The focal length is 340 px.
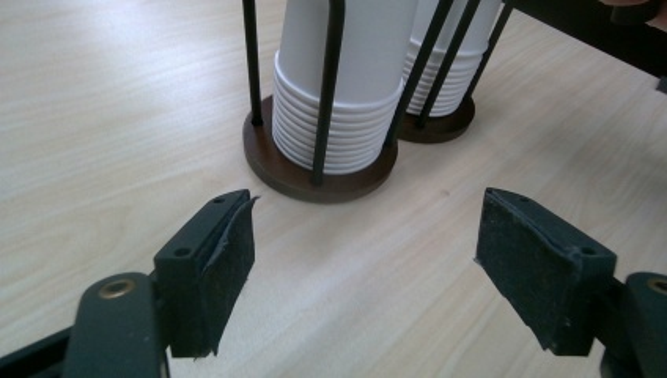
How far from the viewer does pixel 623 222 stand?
0.807 ft

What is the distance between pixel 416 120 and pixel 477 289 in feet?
0.429

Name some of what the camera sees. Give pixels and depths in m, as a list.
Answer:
- nested cups (334,125): 0.183 m

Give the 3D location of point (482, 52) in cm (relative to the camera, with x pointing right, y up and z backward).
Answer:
(10.6, 9.8, -24.4)

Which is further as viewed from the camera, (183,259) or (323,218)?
(323,218)

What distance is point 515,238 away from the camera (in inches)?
3.26

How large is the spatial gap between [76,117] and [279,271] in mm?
176

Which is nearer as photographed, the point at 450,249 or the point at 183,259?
the point at 183,259

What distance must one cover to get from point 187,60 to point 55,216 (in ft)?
0.545

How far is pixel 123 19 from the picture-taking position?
12.31 inches

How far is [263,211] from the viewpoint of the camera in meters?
0.203

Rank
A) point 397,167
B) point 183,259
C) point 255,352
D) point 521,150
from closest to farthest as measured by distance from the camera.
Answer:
point 183,259 < point 255,352 < point 397,167 < point 521,150

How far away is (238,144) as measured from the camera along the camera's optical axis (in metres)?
0.234

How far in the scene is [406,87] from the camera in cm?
20.4

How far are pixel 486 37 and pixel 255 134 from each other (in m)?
0.173

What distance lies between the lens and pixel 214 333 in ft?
0.234

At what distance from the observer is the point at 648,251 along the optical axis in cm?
23.2

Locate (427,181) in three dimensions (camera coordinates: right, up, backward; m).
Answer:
(0.066, 0.005, -0.240)
